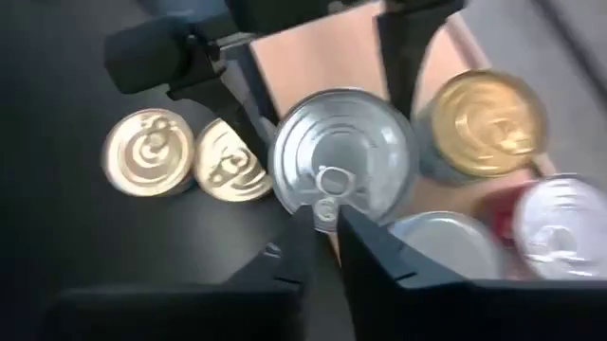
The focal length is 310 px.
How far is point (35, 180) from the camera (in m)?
0.328
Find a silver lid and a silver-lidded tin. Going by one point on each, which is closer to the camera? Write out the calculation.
Silver lid: pixel (344, 150), depth ≈ 17.8 cm
Silver-lidded tin: pixel (148, 147), depth ≈ 29.2 cm
Depths: 17.8 < 29.2
Answer: silver lid
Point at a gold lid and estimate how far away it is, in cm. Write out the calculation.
Pixel: (487, 108)
Edge pixels: (432, 123), (544, 123)
Span in the image = 544 - 432 = 112 px
Actual span ≈ 8.9 cm
Distance = focal length × actual span / span in the image = 310 × 8.9 / 112 = 24.6 cm
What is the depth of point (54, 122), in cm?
34.2
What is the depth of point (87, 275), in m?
0.308
